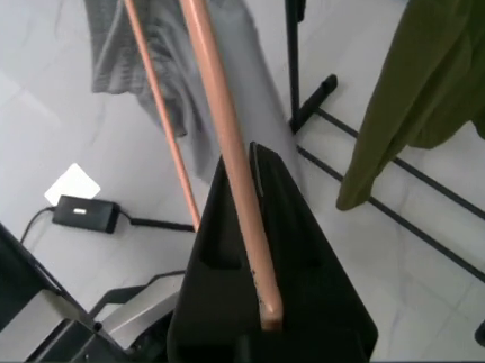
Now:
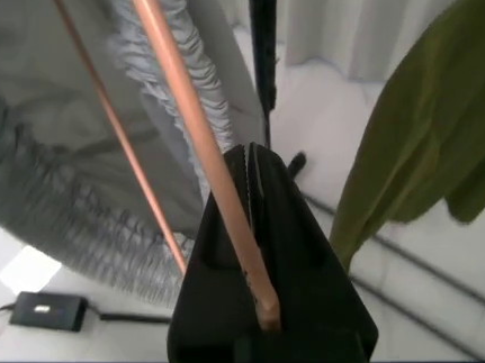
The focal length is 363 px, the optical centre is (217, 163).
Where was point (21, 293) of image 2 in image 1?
[62, 197]
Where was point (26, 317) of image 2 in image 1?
[66, 218]
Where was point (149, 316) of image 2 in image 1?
[174, 223]
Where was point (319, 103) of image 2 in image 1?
[357, 25]
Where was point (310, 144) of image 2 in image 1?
[341, 68]
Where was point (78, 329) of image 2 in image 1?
[111, 231]
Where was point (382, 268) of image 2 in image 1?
[402, 192]
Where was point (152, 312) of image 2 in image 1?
[177, 221]
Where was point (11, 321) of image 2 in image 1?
[54, 221]
